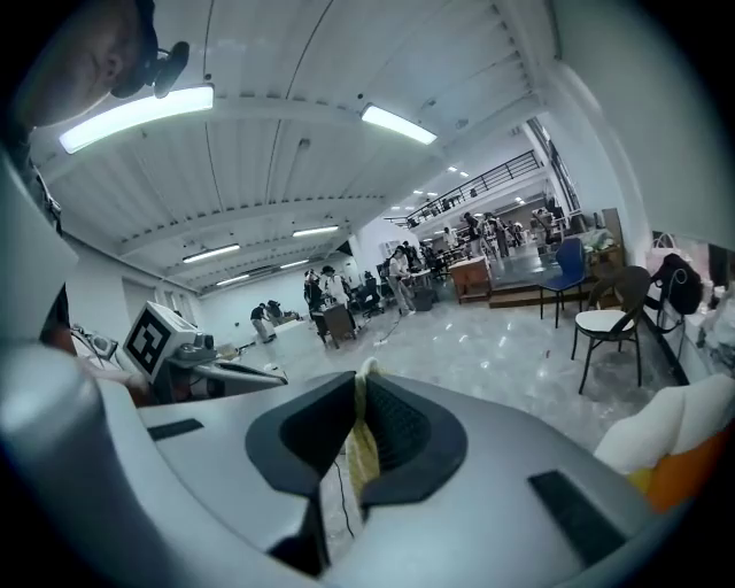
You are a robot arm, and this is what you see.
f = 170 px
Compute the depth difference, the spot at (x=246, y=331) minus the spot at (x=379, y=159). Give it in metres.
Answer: Approximately 2.10 m.
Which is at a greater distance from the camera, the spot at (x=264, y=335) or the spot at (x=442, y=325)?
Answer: The spot at (x=264, y=335) is farther.
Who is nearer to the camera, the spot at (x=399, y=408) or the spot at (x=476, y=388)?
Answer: I'd say the spot at (x=399, y=408).
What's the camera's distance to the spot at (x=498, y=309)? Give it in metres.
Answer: Maybe 2.24 m.
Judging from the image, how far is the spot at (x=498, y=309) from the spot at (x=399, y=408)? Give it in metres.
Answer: Around 2.97 m.
